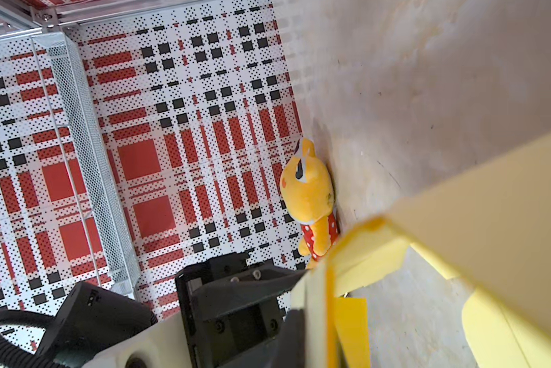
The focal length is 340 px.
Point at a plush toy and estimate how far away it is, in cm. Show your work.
Location: (303, 182)
Edges: (287, 208), (333, 194)
Size in pixels = sqrt((333 - 287)^2 + (208 - 194)^2) = 48 px
Actual size: about 7.4 cm
Depth = focal length * actual size / size in pixels = 340 * 7.4 / 48 = 52.4 cm
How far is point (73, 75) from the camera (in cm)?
61.3
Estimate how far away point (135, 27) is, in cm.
70.3
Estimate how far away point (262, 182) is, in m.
0.758
